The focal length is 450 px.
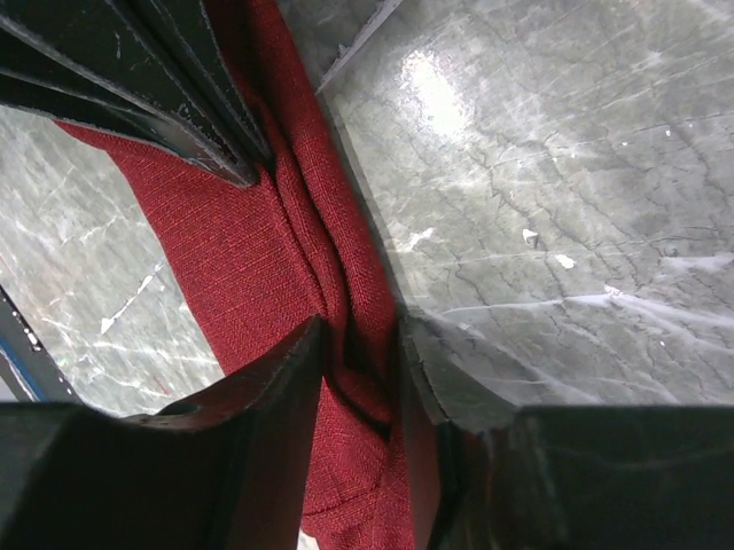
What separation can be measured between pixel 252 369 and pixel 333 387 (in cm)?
5.7

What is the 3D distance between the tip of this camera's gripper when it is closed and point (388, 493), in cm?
5.8

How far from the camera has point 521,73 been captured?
10.5 cm

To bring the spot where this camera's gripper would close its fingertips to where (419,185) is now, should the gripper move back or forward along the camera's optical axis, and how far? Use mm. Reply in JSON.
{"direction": "back", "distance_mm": 20}

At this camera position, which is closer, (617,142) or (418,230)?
(617,142)

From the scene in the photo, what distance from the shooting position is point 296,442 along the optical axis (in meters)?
0.098

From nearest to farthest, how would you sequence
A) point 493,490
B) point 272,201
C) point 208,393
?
point 493,490 < point 208,393 < point 272,201

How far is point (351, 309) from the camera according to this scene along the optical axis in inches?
5.73

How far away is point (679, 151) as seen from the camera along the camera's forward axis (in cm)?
9.5

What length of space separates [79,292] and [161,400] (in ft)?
0.269

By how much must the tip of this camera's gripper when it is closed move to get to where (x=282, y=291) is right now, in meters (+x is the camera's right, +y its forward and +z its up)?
(-0.027, 0.006, 0.012)

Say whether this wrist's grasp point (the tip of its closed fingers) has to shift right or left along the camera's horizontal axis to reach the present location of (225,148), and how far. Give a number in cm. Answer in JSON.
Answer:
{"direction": "left", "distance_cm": 3.6}

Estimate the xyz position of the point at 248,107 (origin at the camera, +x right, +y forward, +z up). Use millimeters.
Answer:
(-38, 135, 50)

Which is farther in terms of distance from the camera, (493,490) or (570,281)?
(570,281)

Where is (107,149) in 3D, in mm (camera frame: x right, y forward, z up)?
(-106, 177, 49)

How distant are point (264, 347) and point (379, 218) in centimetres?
6.8

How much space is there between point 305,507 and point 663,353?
0.140 metres

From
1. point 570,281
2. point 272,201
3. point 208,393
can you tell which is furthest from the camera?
point 272,201

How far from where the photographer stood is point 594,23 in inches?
3.69

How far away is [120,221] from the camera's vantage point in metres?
0.217

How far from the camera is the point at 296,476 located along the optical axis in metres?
0.098

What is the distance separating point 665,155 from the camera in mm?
96

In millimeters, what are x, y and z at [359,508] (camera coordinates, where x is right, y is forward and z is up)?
(-6, 166, -87)

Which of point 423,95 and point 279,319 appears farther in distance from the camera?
point 279,319

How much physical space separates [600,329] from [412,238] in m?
0.058

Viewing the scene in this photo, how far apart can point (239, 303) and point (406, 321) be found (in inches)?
2.59

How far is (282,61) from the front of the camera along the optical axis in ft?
0.425
